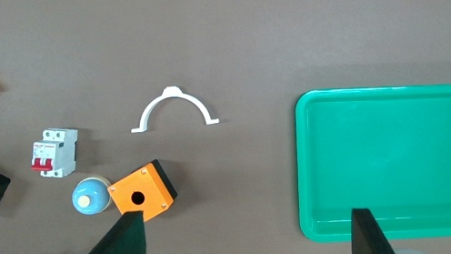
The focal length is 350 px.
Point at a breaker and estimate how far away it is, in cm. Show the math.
Position in the image: (54, 152)
Endpoints: (52, 177), (55, 128)
Size in pixels = √((55 - 52)² + (177 - 128)²) = 49 px
Physical size ≈ 7.8 cm
Distance from the camera = focal length × physical size / size in pixels = 350 × 7.8 / 49 = 55.7 cm
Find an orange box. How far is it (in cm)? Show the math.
Position in the image: (146, 190)
Endpoints: (131, 174), (156, 215)
Size in pixels = √((156 - 131)² + (215 - 174)²) = 48 px
Physical size ≈ 7.7 cm
Distance from the camera = focal length × physical size / size in pixels = 350 × 7.7 / 48 = 56.1 cm
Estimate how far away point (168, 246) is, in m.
0.628
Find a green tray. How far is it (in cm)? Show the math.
Position in the image: (399, 152)
Endpoints: (390, 87), (396, 238)
Size in pixels = √((396 - 390)² + (238 - 87)²) = 151 px
Physical size ≈ 26.1 cm
Distance from the camera = focal length × physical size / size in pixels = 350 × 26.1 / 151 = 60.5 cm
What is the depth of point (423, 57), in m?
0.631
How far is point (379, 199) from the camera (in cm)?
63.1
